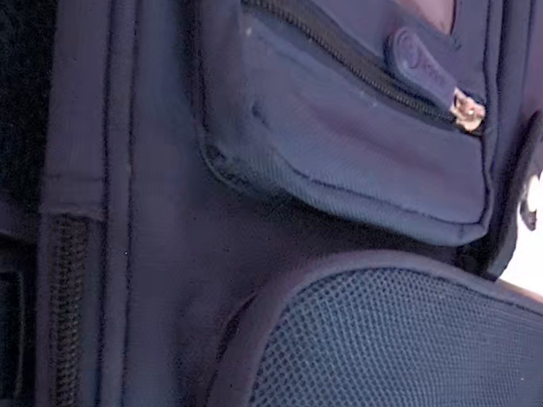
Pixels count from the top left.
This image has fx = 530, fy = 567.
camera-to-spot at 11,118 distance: 12.1 cm
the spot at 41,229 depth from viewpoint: 10.7 cm
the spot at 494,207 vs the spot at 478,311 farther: The spot at 494,207
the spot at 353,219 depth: 14.5 cm
